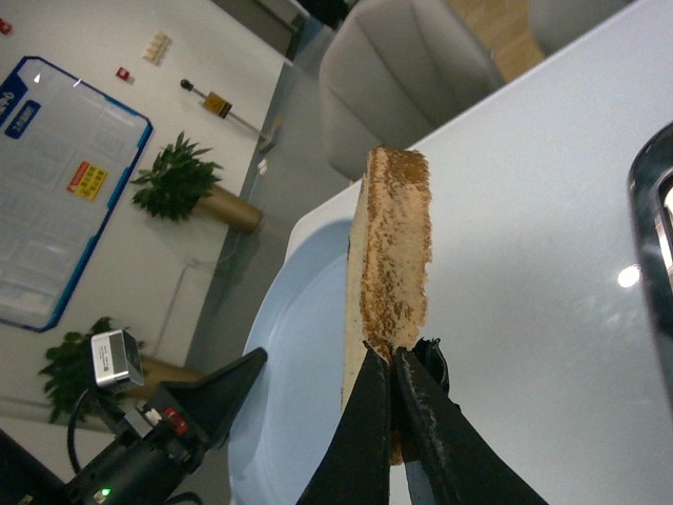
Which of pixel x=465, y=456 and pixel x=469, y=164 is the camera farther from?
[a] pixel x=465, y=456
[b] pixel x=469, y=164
b
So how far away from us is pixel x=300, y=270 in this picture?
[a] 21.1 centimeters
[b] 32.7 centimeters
b
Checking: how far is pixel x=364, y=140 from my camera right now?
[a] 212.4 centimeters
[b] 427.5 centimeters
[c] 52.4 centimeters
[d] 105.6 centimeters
d
